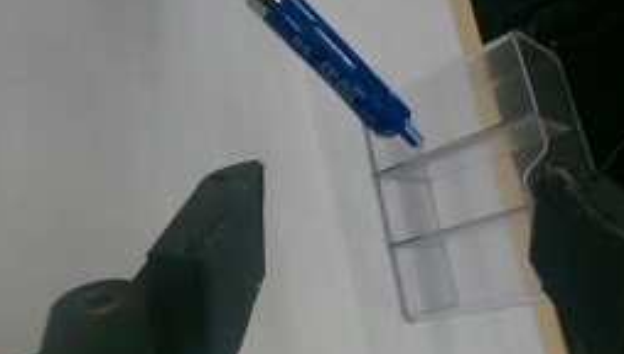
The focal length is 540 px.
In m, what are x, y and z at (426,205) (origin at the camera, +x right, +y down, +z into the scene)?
(0.061, 0.015, 0.280)

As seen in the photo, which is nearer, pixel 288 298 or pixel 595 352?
pixel 595 352

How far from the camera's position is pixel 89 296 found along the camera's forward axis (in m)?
0.067

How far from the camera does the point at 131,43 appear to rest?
0.722ft

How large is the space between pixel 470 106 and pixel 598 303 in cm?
20.0

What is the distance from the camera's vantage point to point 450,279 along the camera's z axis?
26.6 centimetres

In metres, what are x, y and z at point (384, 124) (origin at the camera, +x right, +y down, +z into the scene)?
(0.020, -0.015, 0.148)

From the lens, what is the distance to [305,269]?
0.815 feet

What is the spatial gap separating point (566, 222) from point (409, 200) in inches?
8.14

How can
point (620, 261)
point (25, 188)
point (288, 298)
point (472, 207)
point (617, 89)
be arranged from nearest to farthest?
point (620, 261), point (25, 188), point (288, 298), point (472, 207), point (617, 89)

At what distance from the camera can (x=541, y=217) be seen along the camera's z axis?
89 millimetres

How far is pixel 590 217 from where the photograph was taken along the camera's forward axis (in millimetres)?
75

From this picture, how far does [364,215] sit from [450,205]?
0.156 feet

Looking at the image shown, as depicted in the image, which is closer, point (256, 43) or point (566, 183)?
point (566, 183)

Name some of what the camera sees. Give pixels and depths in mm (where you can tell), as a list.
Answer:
- clear box [470, 197]
- pen [323, 60]: 138 mm

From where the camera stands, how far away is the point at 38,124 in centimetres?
18.5

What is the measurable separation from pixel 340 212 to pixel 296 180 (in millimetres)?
32

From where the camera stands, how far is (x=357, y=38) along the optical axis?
1.114 feet
